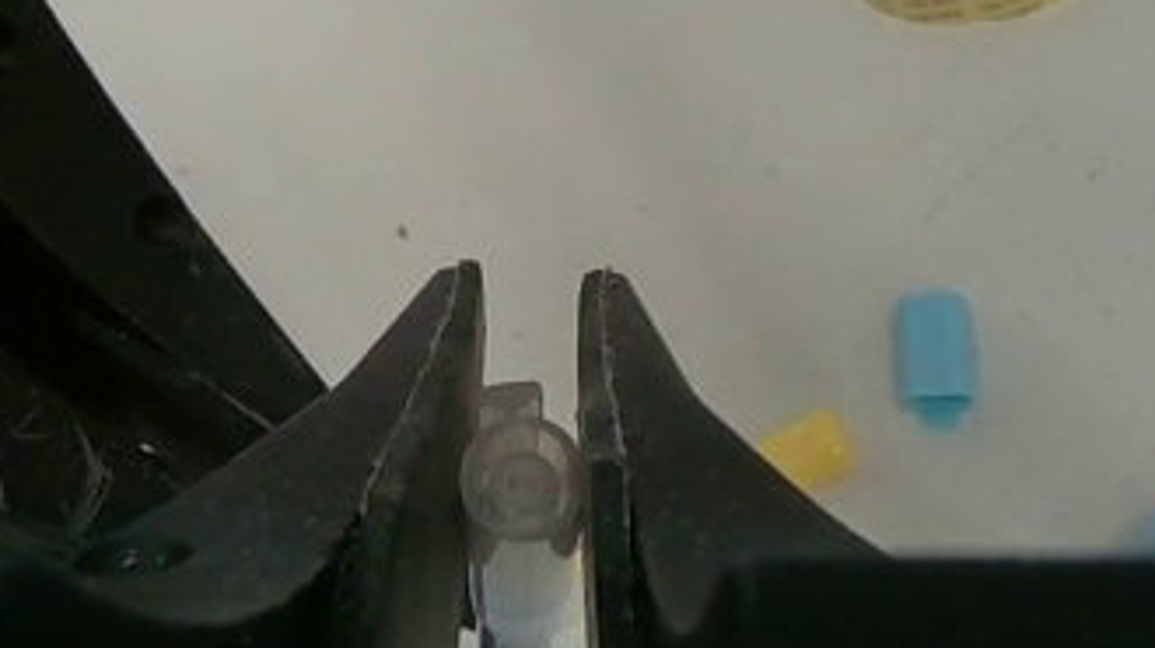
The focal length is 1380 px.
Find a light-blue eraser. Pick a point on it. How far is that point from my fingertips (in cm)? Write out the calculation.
Where the fingertips would meet: pixel (534, 303), depth ≈ 14.9 cm
Light-blue eraser: pixel (936, 348), depth ≈ 47.0 cm
Forward = object depth − fingertip depth = 47.0 − 14.9 = 32.1 cm
Right of the fingertips ≈ 12.4 cm
Down from the fingertips ≈ 5.1 cm
Total distance = √(forward² + right² + down²) = √(32.1² + 12.4² + 5.1²) = 34.8 cm
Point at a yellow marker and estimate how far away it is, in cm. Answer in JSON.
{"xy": [813, 446], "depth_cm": 46.6}
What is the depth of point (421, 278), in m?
0.556
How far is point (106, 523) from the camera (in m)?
0.166
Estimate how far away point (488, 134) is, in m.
0.585
